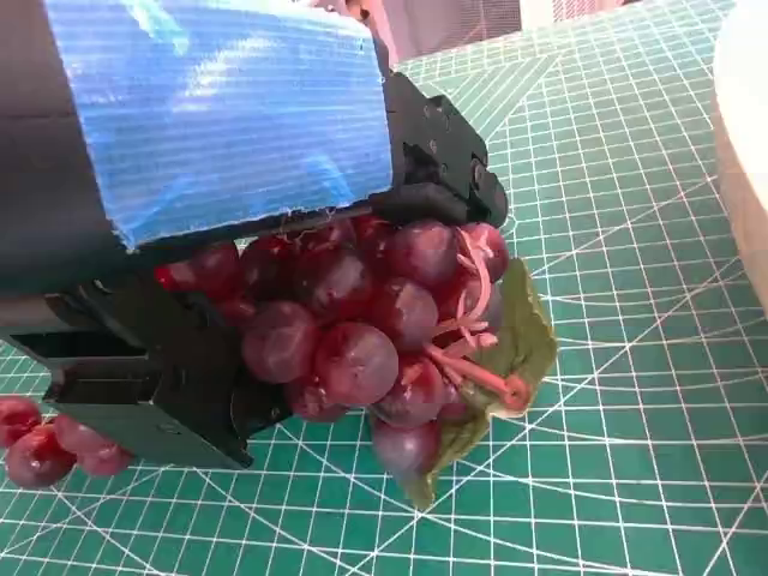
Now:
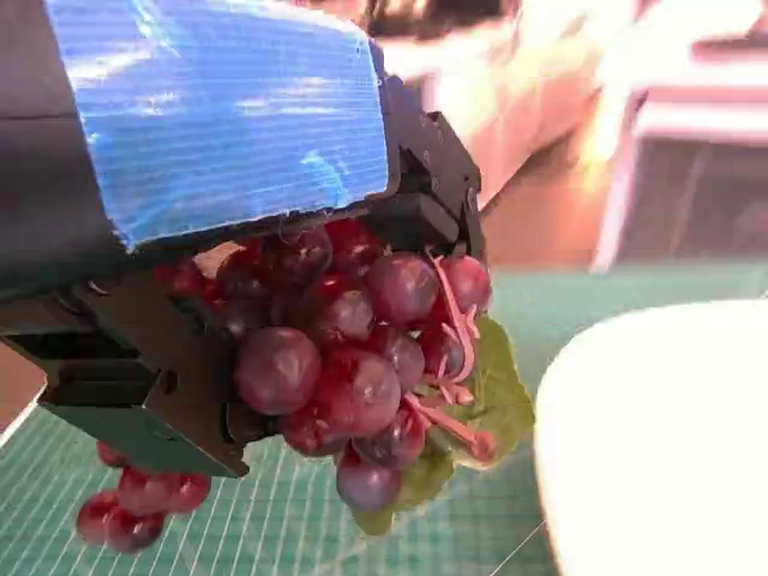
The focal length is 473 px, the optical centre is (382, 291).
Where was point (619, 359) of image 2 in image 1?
out of view
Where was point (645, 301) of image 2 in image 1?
out of view
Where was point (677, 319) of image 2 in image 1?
out of view
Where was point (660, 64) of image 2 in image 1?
out of view
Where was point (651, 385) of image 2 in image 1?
out of view
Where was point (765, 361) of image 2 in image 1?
out of view
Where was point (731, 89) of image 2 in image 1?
out of view
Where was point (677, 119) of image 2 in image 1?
out of view
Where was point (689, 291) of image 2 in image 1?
out of view
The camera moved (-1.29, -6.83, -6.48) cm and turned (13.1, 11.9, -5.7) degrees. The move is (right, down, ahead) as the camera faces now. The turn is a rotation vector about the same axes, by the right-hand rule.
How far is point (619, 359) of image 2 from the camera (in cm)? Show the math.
Same point in image 1: out of view, so can't triangulate
Estimated depth ≈ 24.8 cm
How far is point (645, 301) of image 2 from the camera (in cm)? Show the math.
Same point in image 1: out of view, so can't triangulate
Estimated depth ≈ 34.7 cm
